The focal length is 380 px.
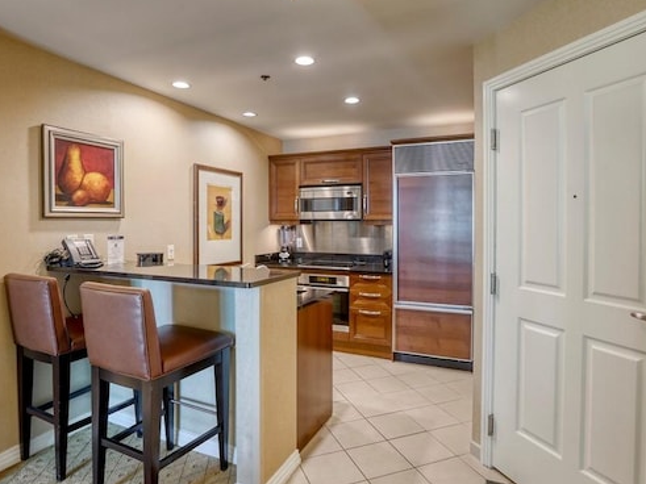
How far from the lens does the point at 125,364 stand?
173 cm

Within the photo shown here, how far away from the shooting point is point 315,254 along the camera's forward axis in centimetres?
506

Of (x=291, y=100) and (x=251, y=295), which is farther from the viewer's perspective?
(x=291, y=100)

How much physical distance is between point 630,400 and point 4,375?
310 cm

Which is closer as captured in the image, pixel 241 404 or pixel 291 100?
pixel 241 404

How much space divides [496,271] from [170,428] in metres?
2.12

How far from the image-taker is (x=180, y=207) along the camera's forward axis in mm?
3385

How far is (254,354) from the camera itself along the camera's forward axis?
185 centimetres

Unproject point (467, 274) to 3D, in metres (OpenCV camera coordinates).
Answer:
(1.32, 0.29, 3.54)

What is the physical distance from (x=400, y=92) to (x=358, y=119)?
0.91 metres

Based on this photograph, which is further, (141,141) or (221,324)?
(141,141)

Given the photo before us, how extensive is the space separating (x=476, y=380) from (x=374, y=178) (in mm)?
2547

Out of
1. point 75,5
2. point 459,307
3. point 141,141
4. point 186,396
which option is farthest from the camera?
point 459,307

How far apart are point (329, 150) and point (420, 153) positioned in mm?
1362

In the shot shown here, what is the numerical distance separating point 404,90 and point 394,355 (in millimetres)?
2527

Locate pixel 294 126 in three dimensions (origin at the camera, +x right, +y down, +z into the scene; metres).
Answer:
(-0.33, -1.32, 4.33)

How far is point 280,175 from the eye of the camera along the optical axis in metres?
4.74

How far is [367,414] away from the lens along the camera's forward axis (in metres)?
2.83

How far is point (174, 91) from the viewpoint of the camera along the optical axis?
10.1 ft

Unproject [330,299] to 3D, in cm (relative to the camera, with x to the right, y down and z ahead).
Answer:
(5, 39, 269)

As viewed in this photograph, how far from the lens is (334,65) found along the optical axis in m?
2.56

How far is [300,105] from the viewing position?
11.5 feet

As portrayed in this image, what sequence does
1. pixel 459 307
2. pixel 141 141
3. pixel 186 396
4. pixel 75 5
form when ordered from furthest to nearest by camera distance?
pixel 459 307, pixel 141 141, pixel 186 396, pixel 75 5
